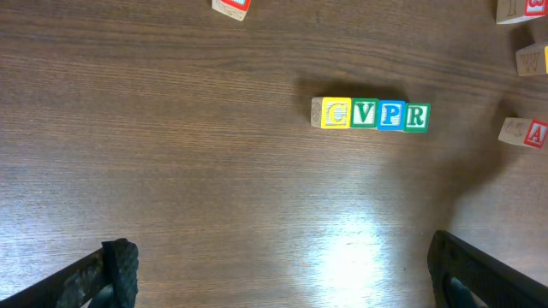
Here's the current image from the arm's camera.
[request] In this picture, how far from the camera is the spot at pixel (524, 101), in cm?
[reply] About 35 cm from the camera.
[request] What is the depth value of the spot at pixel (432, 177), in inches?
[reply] Around 14 in.
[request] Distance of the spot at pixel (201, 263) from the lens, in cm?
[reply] That's 30 cm.
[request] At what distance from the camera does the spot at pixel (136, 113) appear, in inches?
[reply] About 10 in from the camera.
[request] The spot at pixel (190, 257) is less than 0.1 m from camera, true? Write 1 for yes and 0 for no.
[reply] 0
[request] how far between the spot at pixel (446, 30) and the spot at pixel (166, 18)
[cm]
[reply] Just about 30 cm.
